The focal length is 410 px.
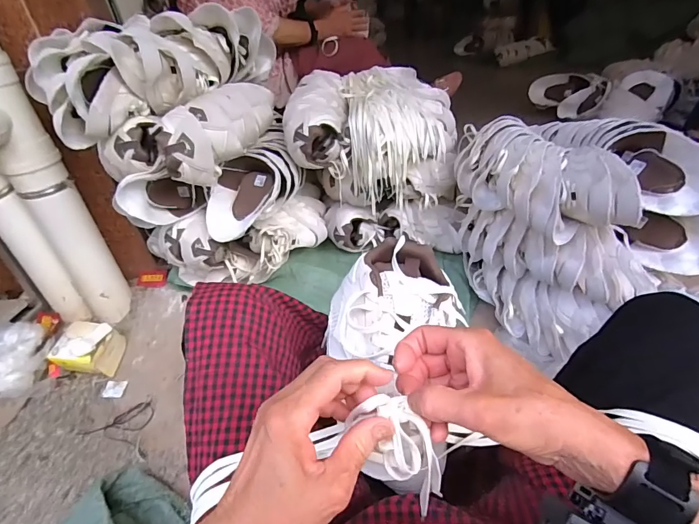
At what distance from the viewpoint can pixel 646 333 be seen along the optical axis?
43.3cm

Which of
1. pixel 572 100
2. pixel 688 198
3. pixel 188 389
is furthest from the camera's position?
pixel 572 100

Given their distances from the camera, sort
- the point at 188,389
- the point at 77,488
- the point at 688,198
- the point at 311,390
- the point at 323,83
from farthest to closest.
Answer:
the point at 323,83 > the point at 77,488 > the point at 688,198 > the point at 188,389 > the point at 311,390

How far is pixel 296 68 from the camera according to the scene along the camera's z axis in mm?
1327

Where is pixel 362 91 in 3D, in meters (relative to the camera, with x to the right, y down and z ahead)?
(0.032, -0.429, 1.016)

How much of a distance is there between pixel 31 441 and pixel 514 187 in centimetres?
116.6

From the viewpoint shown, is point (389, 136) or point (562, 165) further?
point (389, 136)

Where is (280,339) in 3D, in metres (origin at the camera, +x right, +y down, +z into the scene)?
(-0.080, 0.090, 0.469)

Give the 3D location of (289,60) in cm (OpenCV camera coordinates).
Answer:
(-19.3, -65.6, 131.7)

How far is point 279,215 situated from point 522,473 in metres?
0.761

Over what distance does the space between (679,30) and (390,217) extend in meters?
1.860

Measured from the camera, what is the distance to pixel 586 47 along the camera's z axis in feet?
6.445

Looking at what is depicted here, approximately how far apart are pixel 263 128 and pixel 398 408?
81.2 cm

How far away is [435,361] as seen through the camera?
1.028 ft

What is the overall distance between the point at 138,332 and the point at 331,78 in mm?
842

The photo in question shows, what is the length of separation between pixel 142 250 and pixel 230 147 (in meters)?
0.501

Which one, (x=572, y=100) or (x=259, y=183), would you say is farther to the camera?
(x=572, y=100)

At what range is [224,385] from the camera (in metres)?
0.409

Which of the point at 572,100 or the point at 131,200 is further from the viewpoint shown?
the point at 572,100

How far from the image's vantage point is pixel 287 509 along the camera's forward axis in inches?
9.25

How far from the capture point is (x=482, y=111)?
248.0cm

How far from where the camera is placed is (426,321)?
0.414m

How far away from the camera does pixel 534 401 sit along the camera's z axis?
0.248m
